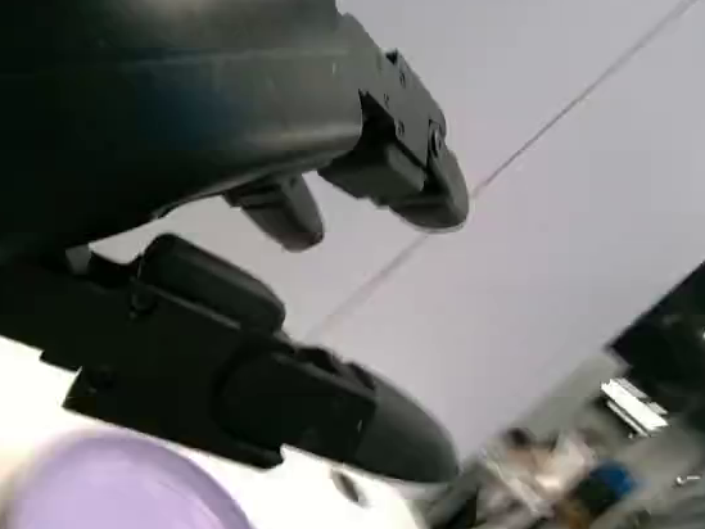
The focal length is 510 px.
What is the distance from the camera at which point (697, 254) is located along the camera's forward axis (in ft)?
2.254

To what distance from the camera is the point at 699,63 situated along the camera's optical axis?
0.591 m

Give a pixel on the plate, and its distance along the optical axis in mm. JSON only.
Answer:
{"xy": [121, 524], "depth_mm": 321}

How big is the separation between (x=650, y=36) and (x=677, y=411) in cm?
367.3

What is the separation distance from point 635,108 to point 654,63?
5.3cm

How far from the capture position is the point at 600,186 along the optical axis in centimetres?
62.6

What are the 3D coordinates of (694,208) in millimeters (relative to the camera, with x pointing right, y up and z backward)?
(460, 76, -661)

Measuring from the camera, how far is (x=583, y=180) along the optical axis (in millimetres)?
618

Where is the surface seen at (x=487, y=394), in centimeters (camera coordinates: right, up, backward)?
(19.1, -18.6, -70.8)

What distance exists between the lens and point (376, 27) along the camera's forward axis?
1.680 ft

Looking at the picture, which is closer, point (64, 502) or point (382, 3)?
point (64, 502)

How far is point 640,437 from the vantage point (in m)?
3.583

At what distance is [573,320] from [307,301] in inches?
14.54

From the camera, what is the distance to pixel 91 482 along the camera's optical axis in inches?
12.85

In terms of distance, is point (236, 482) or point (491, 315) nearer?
point (236, 482)

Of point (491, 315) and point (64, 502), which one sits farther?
point (491, 315)

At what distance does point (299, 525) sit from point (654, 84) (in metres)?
0.636

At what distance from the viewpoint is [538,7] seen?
20.99 inches
